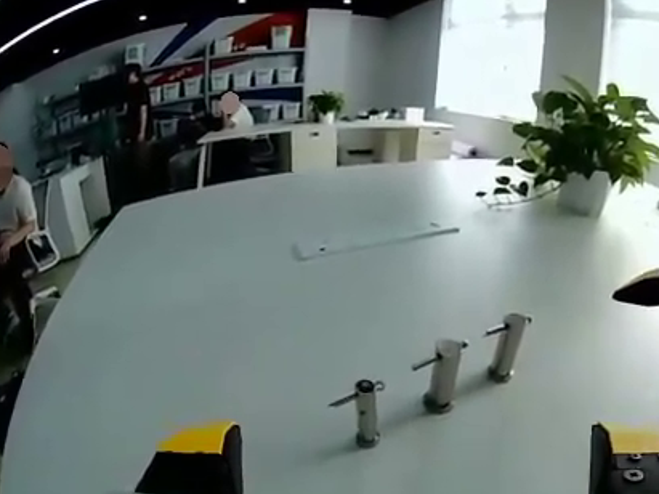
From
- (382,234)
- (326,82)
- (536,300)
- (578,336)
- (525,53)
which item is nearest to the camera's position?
(578,336)

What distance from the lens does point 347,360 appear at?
1.029 ft

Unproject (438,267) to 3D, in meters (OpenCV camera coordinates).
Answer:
(0.156, 0.028, 0.470)

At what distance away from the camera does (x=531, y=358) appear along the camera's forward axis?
0.283 m

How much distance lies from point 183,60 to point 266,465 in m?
5.874

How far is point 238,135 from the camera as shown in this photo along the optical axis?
9.639 ft

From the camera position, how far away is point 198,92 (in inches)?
182.48

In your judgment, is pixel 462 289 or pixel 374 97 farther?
pixel 374 97

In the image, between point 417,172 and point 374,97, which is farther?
point 374,97

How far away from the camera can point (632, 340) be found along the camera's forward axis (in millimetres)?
274

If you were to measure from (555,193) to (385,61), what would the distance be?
5555mm

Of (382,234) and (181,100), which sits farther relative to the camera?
(181,100)

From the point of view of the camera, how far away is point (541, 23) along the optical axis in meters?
2.298

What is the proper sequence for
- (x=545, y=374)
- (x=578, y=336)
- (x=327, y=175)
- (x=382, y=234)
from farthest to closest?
1. (x=327, y=175)
2. (x=382, y=234)
3. (x=578, y=336)
4. (x=545, y=374)

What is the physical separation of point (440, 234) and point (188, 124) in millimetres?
5101

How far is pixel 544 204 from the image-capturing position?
0.754 metres

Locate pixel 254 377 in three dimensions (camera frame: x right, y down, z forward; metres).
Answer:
(-0.076, 0.119, 0.300)

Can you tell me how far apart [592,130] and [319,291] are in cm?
71.3

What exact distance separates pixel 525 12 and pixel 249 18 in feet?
13.989

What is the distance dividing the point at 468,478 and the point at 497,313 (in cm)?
22.1

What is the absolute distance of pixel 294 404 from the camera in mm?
268

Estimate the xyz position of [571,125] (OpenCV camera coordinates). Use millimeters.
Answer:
(560, -316, 633)

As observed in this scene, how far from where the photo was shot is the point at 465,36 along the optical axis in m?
3.420
